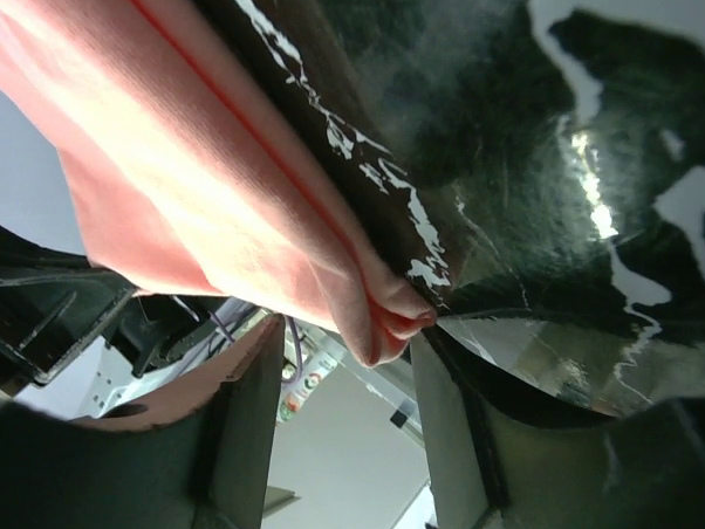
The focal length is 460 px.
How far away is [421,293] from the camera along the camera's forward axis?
127 mm

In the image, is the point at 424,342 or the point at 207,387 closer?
the point at 207,387

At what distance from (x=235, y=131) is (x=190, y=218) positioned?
7.1cm

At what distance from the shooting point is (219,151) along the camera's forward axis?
0.280 ft

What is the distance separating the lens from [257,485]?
4.21 inches

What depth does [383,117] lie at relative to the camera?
0.068 m

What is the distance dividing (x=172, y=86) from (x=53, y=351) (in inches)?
9.84

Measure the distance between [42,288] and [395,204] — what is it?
24.5 cm

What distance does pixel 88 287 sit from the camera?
249 millimetres

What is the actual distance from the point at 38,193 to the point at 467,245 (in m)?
0.738

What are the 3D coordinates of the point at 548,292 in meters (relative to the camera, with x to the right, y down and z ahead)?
(0.032, 0.005, 0.075)

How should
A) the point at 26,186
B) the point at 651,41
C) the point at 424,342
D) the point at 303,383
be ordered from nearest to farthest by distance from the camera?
the point at 651,41, the point at 424,342, the point at 26,186, the point at 303,383

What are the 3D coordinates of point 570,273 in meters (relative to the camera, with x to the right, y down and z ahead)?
(0.031, 0.001, 0.065)

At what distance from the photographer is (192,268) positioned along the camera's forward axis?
19.2 centimetres

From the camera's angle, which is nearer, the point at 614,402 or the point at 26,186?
the point at 614,402

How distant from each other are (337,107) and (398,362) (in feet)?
0.710

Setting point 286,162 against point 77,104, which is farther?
point 77,104

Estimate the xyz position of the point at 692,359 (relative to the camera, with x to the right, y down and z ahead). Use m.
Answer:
(0.046, 0.013, 0.061)

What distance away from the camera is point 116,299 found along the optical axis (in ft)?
0.820

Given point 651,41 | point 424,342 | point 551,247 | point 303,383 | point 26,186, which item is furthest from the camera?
point 303,383

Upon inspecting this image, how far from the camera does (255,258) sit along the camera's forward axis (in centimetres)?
13.9

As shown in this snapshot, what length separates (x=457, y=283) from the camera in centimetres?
10.1
